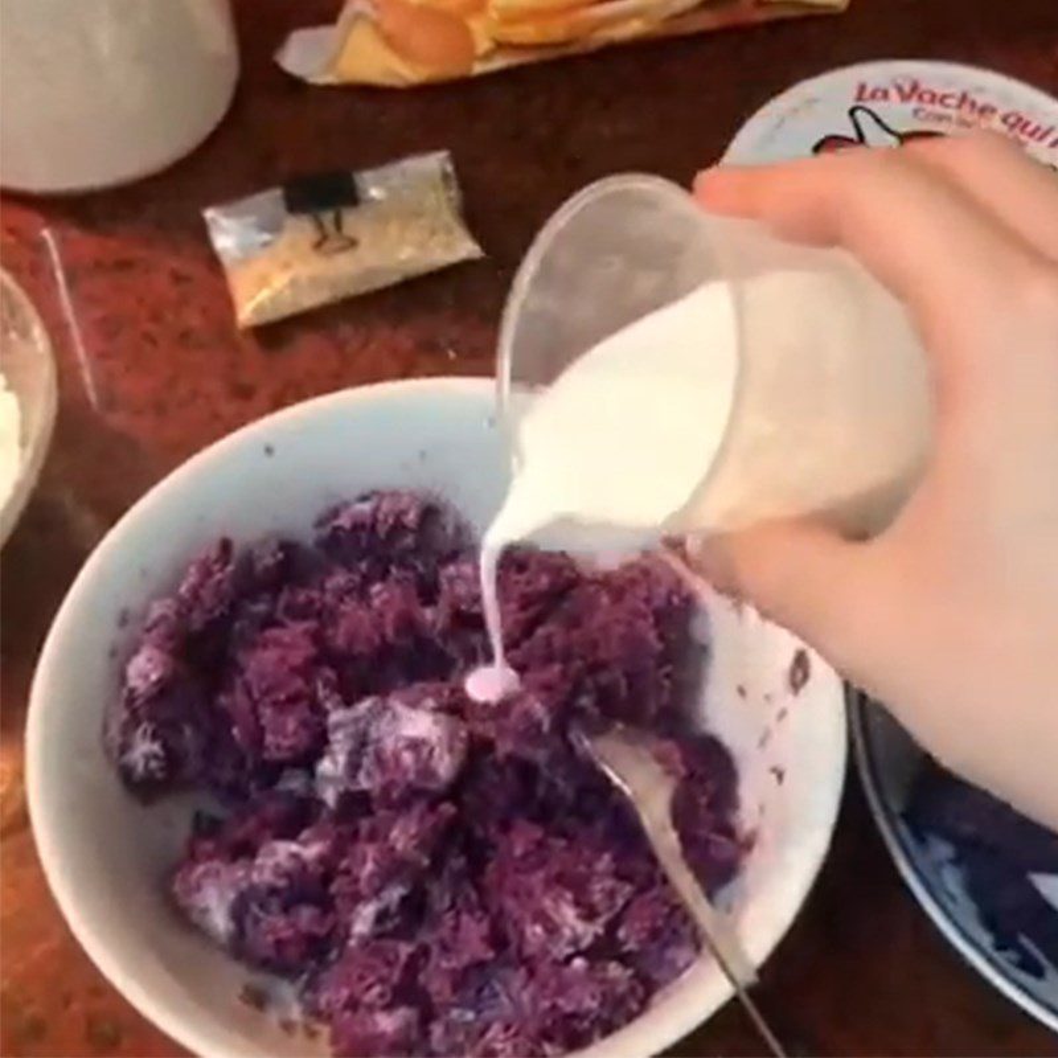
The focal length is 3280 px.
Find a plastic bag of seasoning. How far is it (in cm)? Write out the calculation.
Position in the image: (339, 236)
Edges: (225, 265), (458, 204)
Size in the image = sqrt((458 - 225)^2 + (265 - 204)^2) = 241 px
Actual size ≈ 6.4 cm
Depth = focal length * actual size / size in the image = 3280 * 6.4 / 241 = 87.1 cm
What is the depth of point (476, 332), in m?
0.87
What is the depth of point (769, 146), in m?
0.90
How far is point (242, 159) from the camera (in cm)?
90.7
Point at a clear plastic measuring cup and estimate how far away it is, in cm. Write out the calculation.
Position in the image: (788, 351)
Edges: (538, 236), (923, 462)
Size in the image = sqrt((923 - 538)^2 + (462 - 236)^2) = 446 px
Actual size ≈ 8.9 cm
Depth = focal length * actual size / size in the image = 3280 * 8.9 / 446 = 65.5 cm
